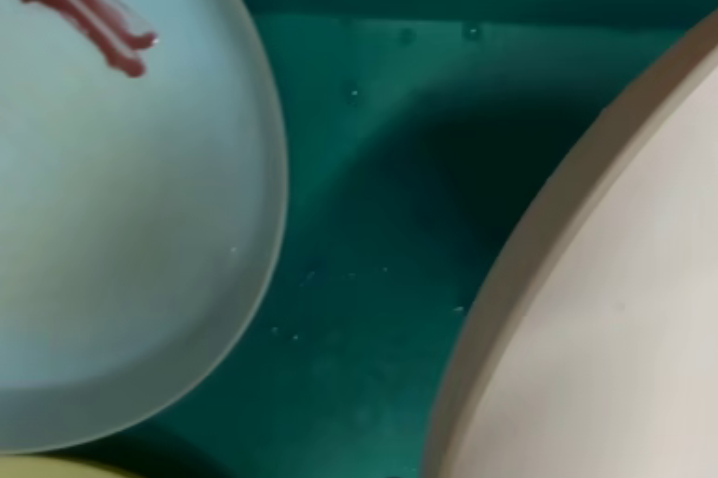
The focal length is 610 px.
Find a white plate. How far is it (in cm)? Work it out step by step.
Position in the image: (54, 190)
Endpoints: (53, 10), (53, 445)
Size in pixels = 445 − 10 = 435 px
True size ≈ 13.6 cm
Distance from the camera = focal length × true size / size in pixels = 610 × 13.6 / 435 = 19.1 cm
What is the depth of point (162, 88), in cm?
17.8
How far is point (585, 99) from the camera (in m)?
0.206
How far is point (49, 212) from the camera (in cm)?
19.1
